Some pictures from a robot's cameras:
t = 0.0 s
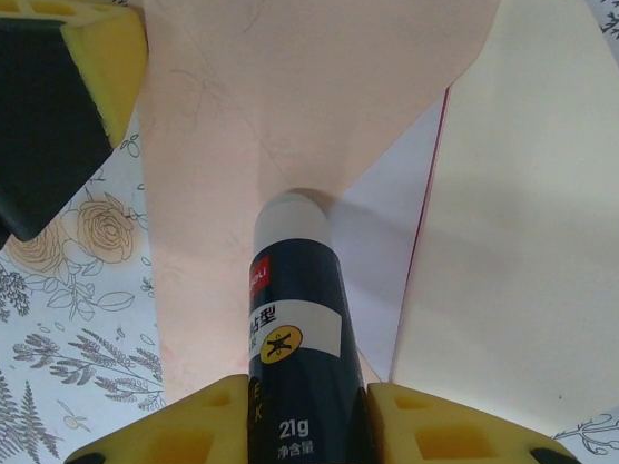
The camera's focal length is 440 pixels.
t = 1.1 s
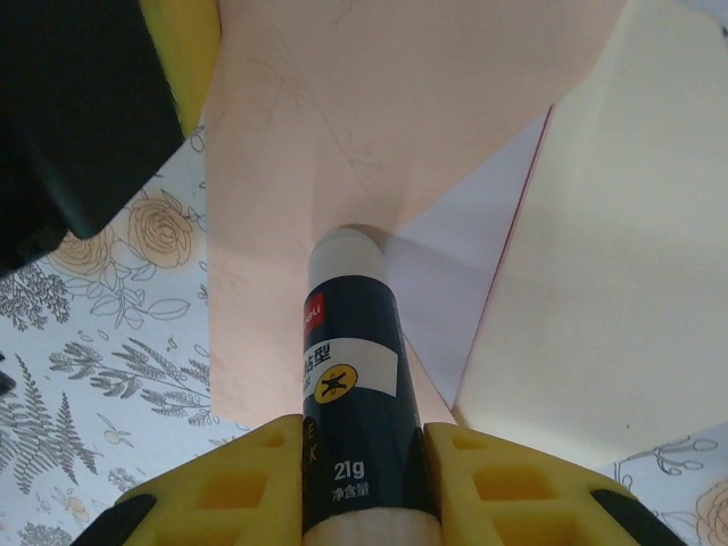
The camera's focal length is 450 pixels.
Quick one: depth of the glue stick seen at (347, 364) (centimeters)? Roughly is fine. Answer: The camera is 9 centimetres from the glue stick seen at (347, 364).
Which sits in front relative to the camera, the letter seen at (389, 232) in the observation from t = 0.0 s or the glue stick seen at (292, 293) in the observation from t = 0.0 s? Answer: Should be the glue stick.
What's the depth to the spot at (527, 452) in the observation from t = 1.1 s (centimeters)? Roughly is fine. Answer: Its depth is about 7 centimetres.
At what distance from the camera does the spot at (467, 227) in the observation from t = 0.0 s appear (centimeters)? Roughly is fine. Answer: It's about 13 centimetres away.
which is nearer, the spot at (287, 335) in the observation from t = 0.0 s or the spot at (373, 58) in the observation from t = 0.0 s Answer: The spot at (287, 335) in the observation from t = 0.0 s is nearer the lens.
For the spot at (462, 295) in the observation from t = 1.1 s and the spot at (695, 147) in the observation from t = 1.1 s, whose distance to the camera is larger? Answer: The spot at (462, 295) in the observation from t = 1.1 s is deeper.
